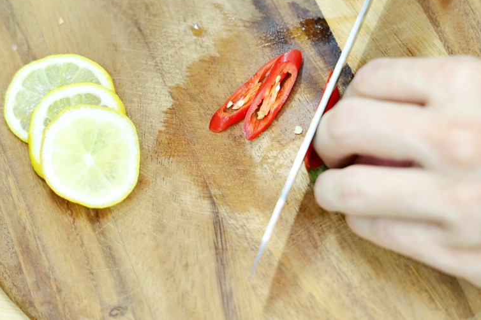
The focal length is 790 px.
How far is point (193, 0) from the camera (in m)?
0.415
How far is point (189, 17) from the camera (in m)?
0.414
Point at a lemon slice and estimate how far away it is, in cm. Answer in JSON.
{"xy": [45, 83], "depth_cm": 40.3}
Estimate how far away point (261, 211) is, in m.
0.390
